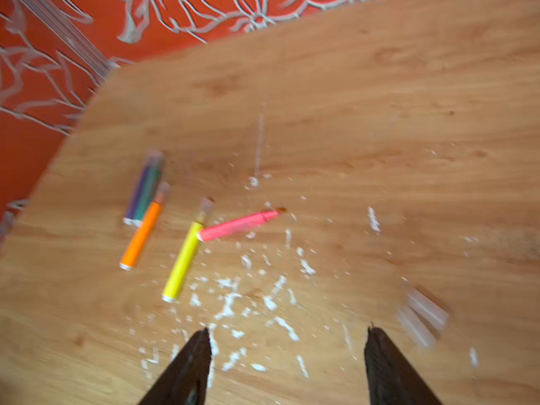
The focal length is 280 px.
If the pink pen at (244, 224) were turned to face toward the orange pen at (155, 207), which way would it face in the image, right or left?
Left.
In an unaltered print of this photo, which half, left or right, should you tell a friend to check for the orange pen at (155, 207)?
Left.
